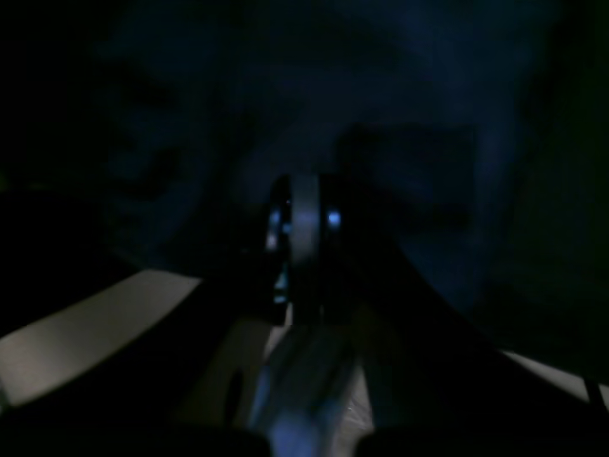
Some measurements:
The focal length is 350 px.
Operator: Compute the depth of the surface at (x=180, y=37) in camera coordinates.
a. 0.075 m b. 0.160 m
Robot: b.
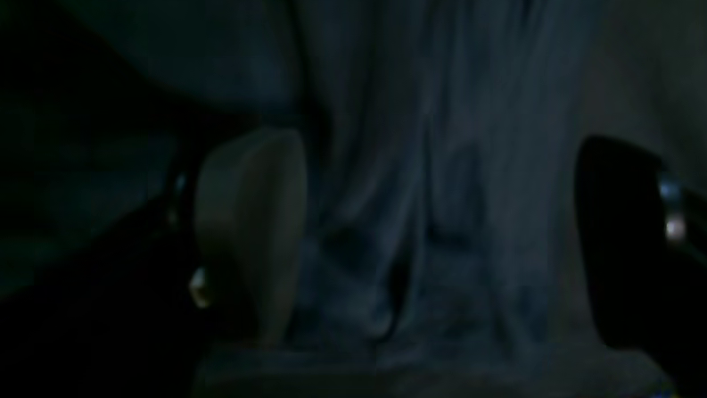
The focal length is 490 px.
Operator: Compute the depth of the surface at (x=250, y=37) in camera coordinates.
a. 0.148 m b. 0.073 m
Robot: a.
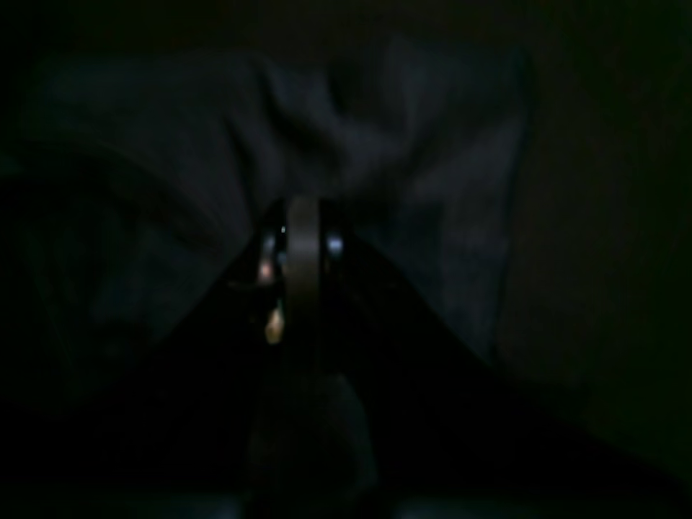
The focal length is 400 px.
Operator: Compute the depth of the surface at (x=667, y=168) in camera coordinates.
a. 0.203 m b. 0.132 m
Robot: b.
